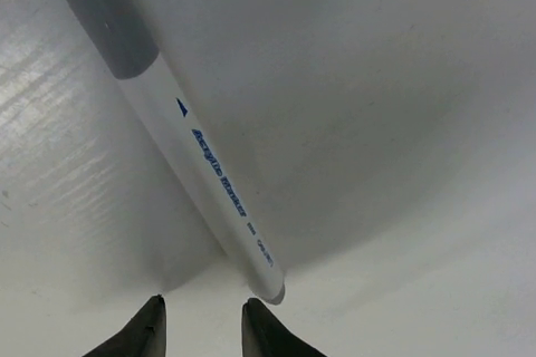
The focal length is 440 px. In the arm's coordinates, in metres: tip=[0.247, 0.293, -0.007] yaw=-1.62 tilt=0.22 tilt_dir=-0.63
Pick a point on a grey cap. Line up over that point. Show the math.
Grey cap: at (103, 6)
Spot straight below the gripper: (200, 287)
Offset right in the image ≈ -0.021 m
Offset up in the image ≈ 0.091 m
Image right, in the arm's axes = (cos(yaw), sin(yaw)) = (cos(-1.62), sin(-1.62)) = (-0.049, -0.999)
Image up, in the arm's axes = (-sin(yaw), cos(yaw)) = (0.999, -0.049)
Move = offset right * image right + offset up * image up = -0.021 * (-0.049, -0.999) + 0.091 * (0.999, -0.049) = (0.092, 0.017) m
Target = tip + move = (0.247, 0.293) + (0.092, 0.017) = (0.339, 0.310) m
Length of the move = sqrt(0.092^2 + 0.017^2) = 0.094 m
Lined up before the move (within 0.02 m)? 0.094 >= 0.02, so no
